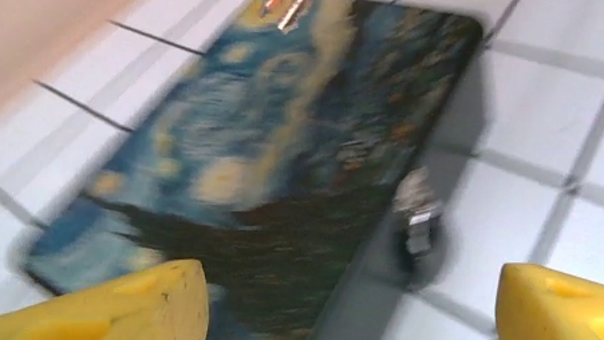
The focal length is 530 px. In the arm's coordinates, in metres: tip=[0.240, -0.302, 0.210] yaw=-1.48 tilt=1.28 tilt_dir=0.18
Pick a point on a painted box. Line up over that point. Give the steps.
Painted box: at (279, 159)
Going straight down, the gripper lands: below the image
Offset right in the image ~ -0.068 m
Offset up in the image ~ 0.131 m
Image right, in the arm's axes = (cos(yaw), sin(yaw)) = (cos(-1.48), sin(-1.48)) = (0.091, -0.996)
Image up, in the arm's axes = (-sin(yaw), cos(yaw)) = (0.996, 0.091)
Move = offset right * image right + offset up * image up = -0.068 * (0.091, -0.996) + 0.131 * (0.996, 0.091) = (0.124, 0.080) m
Target = tip + move = (0.240, -0.302) + (0.124, 0.080) = (0.364, -0.222) m
Distance to move = sqrt(0.124**2 + 0.080**2) = 0.148 m
Lined up to begin with (within 0.02 m)? 0.148 >= 0.02, so no
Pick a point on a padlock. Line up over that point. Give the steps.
Padlock: at (417, 224)
Going straight down, the gripper lands: below the image
Offset right in the image ~ -0.005 m
Offset up in the image ~ 0.102 m
Image right, in the arm's axes = (cos(yaw), sin(yaw)) = (cos(-1.48), sin(-1.48)) = (0.091, -0.996)
Image up, in the arm's axes = (-sin(yaw), cos(yaw)) = (0.996, 0.091)
Move = offset right * image right + offset up * image up = -0.005 * (0.091, -0.996) + 0.102 * (0.996, 0.091) = (0.101, 0.014) m
Target = tip + move = (0.240, -0.302) + (0.101, 0.014) = (0.341, -0.288) m
Distance to move = sqrt(0.101**2 + 0.014**2) = 0.102 m
Lined up to begin with (within 0.02 m)? 0.102 >= 0.02, so no
